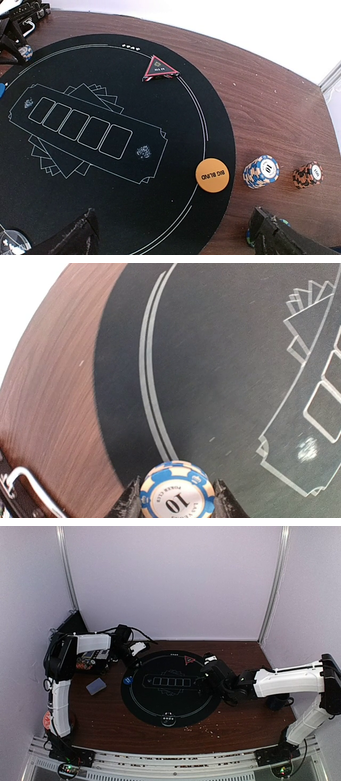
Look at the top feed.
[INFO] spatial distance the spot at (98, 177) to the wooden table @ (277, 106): 36.0 cm
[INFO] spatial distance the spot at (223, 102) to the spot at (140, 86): 14.8 cm
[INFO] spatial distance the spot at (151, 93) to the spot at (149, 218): 18.9 cm
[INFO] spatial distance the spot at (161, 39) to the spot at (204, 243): 40.0 cm
